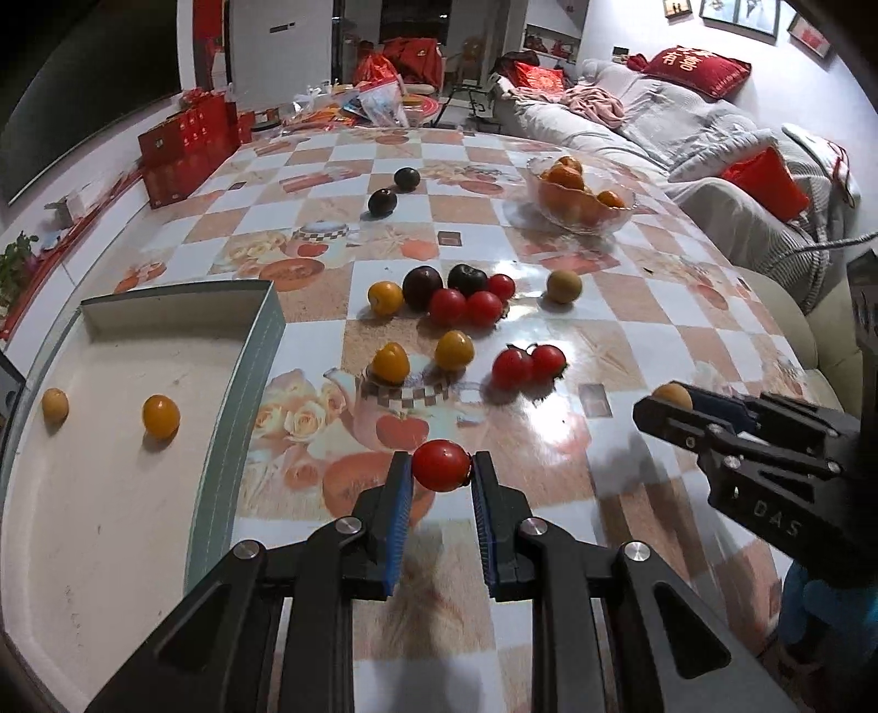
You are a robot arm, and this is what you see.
> What depth direction, closer to the camera or farther from it, takes the yellow tomato at (391,367) to the red tomato at (440,464)?
[1] closer
[2] farther
1
> Would a 2 in gap between the fingers be too small for the yellow tomato at (391,367)?
[1] Yes
[2] No
2
